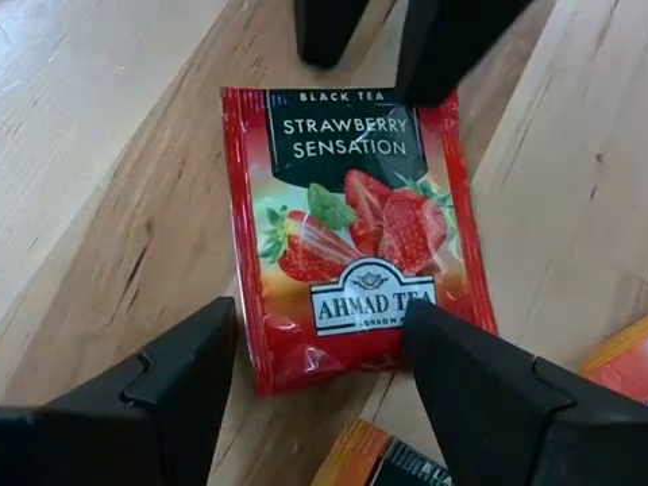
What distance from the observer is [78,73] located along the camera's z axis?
0.306 ft

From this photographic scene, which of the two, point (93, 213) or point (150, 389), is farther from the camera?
point (93, 213)

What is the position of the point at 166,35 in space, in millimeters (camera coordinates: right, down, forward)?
(-36, -47, 96)

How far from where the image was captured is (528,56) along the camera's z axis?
0.105 m

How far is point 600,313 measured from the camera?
97 millimetres

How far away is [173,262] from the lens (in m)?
0.092

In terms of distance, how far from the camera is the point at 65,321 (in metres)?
0.087

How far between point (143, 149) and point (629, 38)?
115mm

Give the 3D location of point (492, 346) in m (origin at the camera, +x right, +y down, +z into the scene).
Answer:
(0.029, 0.018, 0.079)

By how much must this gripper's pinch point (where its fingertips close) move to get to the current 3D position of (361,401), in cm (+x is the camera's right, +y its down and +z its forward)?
(0.6, 1.3, -1.8)

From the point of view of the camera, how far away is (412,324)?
9.7 cm

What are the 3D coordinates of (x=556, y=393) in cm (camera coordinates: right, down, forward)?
(3.3, 2.1, 6.4)

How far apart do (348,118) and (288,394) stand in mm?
63

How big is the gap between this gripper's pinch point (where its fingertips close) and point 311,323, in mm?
17

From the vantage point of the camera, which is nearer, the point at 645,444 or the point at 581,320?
the point at 645,444

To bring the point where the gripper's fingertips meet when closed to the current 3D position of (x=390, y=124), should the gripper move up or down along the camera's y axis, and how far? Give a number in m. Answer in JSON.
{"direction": "up", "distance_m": 0.048}

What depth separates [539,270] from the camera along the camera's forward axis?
97mm

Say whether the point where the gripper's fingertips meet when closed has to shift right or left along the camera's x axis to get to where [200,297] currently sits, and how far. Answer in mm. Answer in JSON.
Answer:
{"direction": "left", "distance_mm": 28}

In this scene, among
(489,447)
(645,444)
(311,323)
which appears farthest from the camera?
(311,323)

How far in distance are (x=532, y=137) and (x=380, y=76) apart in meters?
0.037

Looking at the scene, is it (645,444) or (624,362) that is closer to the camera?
(645,444)

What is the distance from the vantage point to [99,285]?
3.49 inches

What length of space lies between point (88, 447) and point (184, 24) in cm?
9.1

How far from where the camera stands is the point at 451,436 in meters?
0.085

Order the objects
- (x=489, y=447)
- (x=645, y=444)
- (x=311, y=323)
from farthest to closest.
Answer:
1. (x=311, y=323)
2. (x=489, y=447)
3. (x=645, y=444)

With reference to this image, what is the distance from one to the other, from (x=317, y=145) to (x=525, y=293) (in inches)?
2.19
